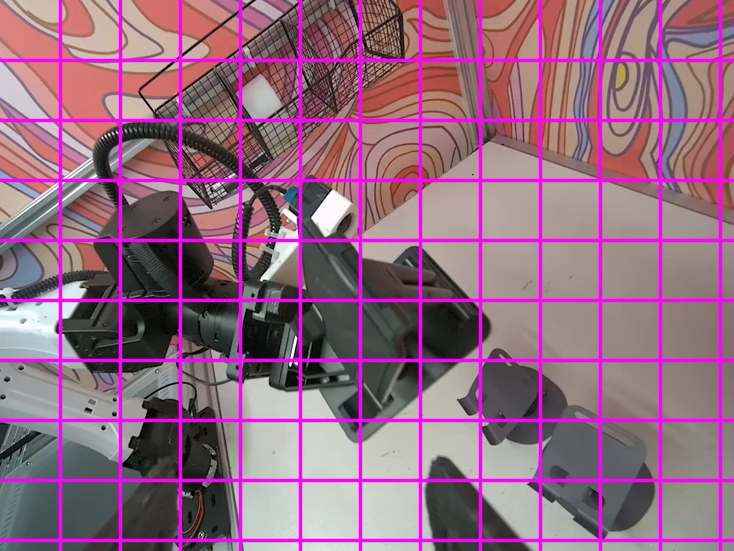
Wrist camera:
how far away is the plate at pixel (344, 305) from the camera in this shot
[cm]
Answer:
It's 16.3cm away.
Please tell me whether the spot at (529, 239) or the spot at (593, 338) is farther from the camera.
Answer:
The spot at (529, 239) is the more distant one.
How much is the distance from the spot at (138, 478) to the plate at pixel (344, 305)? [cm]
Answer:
approx 63.4cm
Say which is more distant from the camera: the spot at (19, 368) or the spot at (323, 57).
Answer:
The spot at (323, 57).
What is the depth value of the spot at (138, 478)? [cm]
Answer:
About 57.1cm from the camera.
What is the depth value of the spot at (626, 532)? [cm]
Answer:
That's 37.1cm.
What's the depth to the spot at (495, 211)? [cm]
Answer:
Roughly 68.4cm.
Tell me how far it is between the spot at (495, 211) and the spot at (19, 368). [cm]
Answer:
About 71.9cm.
